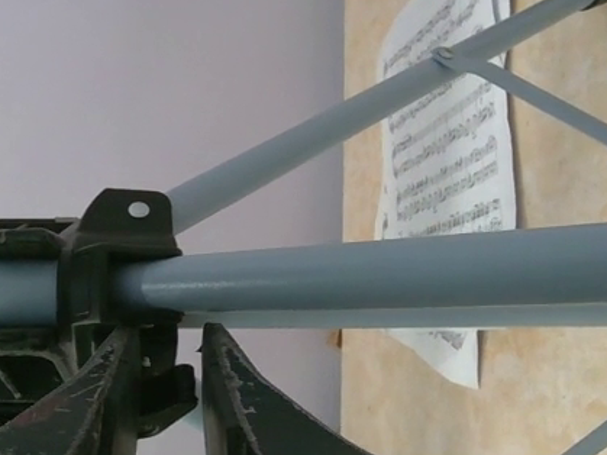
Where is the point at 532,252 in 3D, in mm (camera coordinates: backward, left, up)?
(-118, -39, -5)

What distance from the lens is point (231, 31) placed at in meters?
0.815

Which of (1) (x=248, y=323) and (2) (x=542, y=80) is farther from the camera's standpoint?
(2) (x=542, y=80)

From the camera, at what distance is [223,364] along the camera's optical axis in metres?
0.110

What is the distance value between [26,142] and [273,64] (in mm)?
333

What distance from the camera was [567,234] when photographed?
4.70 inches

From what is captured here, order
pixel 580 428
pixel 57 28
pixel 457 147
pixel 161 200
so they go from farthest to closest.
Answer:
pixel 57 28 > pixel 457 147 > pixel 580 428 > pixel 161 200

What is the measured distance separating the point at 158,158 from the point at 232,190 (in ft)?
2.016

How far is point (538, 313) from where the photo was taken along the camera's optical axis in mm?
125

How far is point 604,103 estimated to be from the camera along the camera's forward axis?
374mm

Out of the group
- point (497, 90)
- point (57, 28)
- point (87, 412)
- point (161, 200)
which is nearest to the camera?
point (87, 412)

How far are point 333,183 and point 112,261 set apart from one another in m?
0.711

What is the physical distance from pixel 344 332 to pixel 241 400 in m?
0.700

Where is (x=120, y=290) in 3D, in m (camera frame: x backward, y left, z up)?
(-0.140, 0.042, -0.015)

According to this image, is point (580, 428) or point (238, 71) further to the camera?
point (238, 71)

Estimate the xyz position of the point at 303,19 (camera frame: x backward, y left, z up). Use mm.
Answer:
(-840, 3, 271)

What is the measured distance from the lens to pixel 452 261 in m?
0.122

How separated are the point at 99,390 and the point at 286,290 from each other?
48mm

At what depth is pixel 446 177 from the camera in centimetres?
53.9

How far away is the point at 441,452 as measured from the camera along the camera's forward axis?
21.24 inches

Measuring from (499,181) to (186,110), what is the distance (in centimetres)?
45.4

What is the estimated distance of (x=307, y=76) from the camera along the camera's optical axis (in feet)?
2.758

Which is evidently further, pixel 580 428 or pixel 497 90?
pixel 497 90
